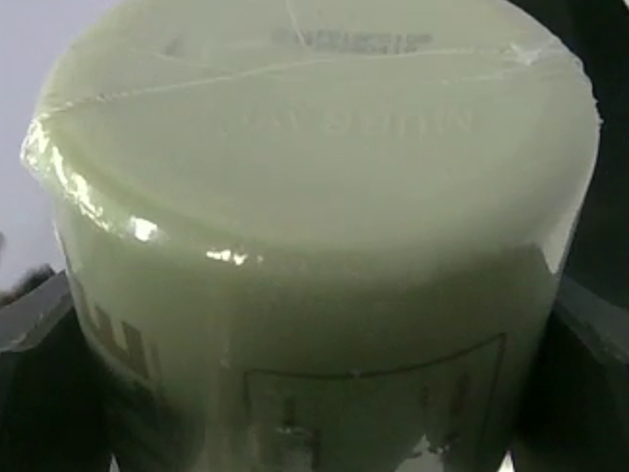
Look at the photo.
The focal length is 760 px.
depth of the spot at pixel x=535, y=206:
76mm
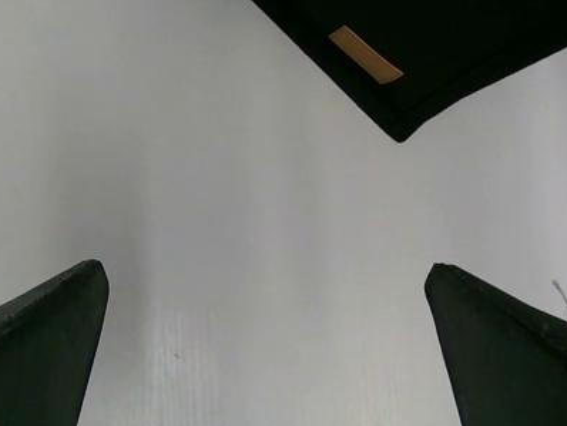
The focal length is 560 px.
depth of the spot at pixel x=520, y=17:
284mm
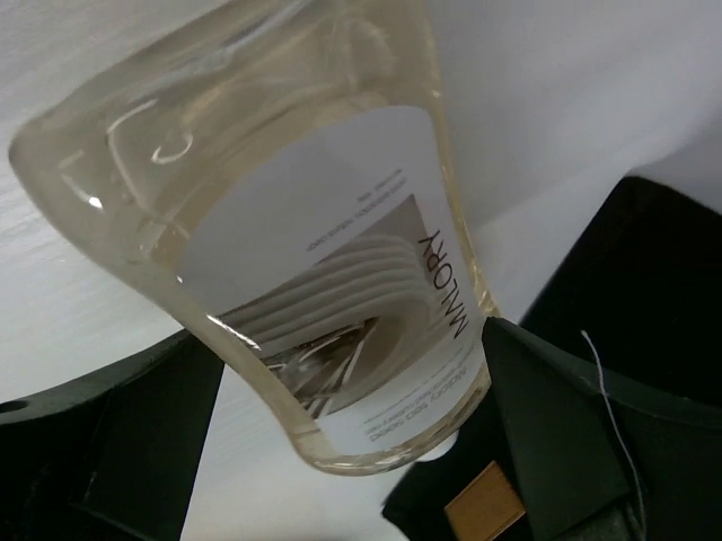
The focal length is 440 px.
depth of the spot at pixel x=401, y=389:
142mm
